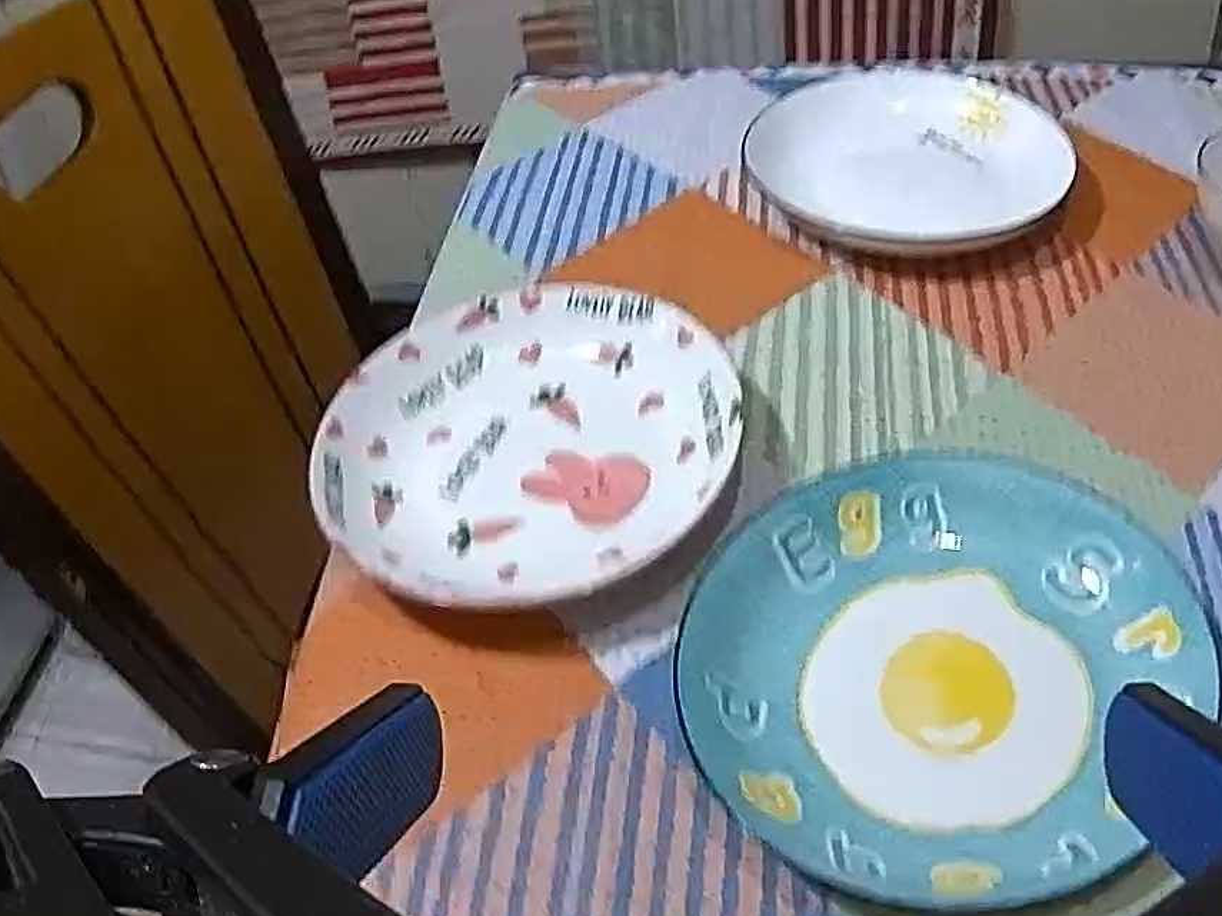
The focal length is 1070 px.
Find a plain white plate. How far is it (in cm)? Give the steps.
Position in the image: (905, 165)
Edge pixels: (740, 156), (1077, 171)
Apparent size = √((1077 − 740)² + (171 − 156)²) = 337 px
Actual size ≈ 20.2 cm
Distance from the camera = focal length × actual size ÷ apparent size = 1070 × 20.2 ÷ 337 = 64.1 cm
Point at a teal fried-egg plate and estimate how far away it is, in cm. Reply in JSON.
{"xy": [948, 679], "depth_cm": 39.1}
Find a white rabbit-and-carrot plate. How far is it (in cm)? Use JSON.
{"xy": [529, 443], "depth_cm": 49.2}
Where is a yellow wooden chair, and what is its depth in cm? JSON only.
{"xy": [79, 250], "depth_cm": 53.7}
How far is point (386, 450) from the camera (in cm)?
48.4
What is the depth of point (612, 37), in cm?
146.0
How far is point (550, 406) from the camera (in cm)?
50.8
